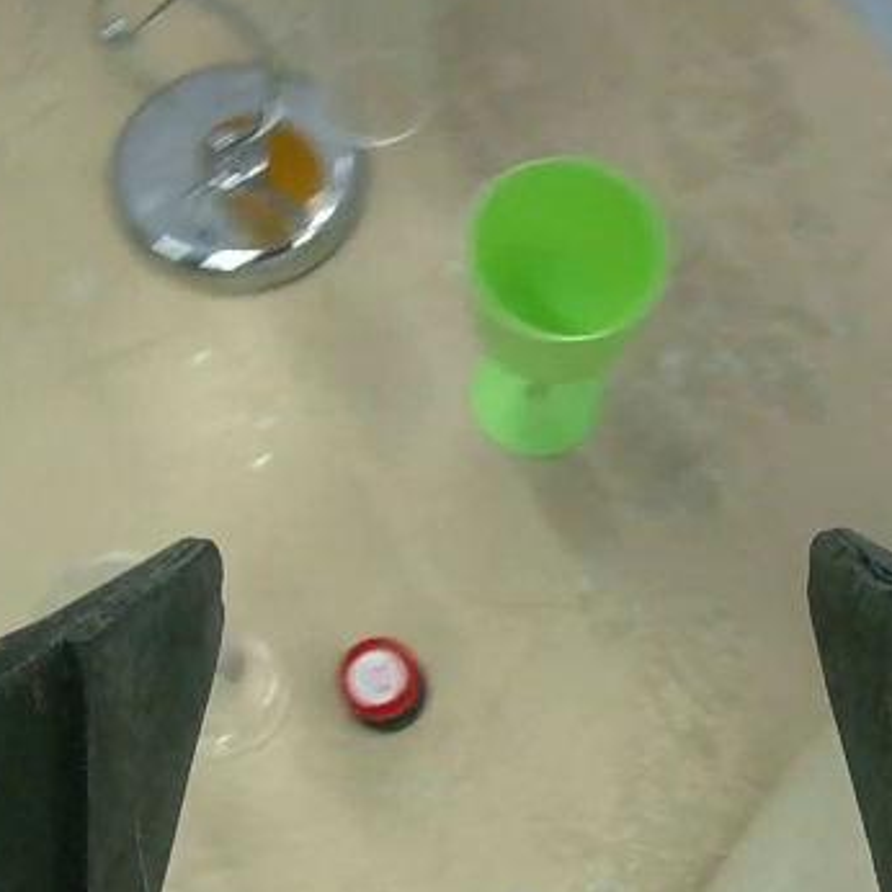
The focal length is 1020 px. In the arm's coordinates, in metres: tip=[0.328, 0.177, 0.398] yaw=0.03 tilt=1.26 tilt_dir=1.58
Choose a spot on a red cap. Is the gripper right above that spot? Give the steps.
Red cap: pixel (382, 684)
Going straight down, the gripper lands at: (467, 745)
Gap right in the image ~ -0.038 m
Gap up in the image ~ 0.020 m
Image right, in the arm's axes = (cos(yaw), sin(yaw)) = (cos(0.03), sin(0.03)) = (1.000, 0.030)
Image up, in the arm's axes = (-sin(yaw), cos(yaw)) = (-0.030, 1.000)
Move = gap right * image right + gap up * image up = -0.038 * (1.000, 0.030) + 0.020 * (-0.030, 1.000) = (-0.039, 0.019) m
New position = tip + move = (0.328, 0.177) + (-0.039, 0.019) = (0.289, 0.196) m
Length of the move = sqrt((-0.039)**2 + 0.019**2) = 0.043 m
Lined up (within 0.02 m)? 0.043 >= 0.02, so no
